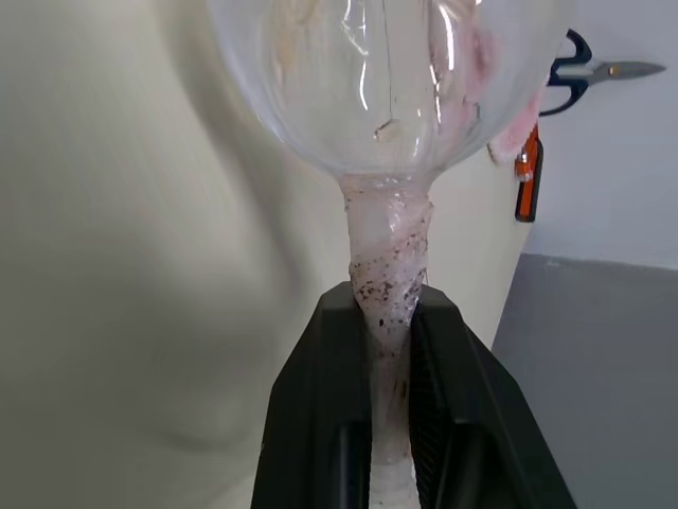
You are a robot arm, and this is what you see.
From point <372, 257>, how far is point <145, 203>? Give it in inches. 1.8 inches.
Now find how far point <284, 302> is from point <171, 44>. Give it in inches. 2.8 inches.
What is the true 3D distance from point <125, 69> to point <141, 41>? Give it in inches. 0.3 inches.
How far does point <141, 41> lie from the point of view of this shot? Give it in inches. 3.1 inches.
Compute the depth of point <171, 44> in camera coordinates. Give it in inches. 3.3 inches.
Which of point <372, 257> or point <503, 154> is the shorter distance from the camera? Point <372, 257>.
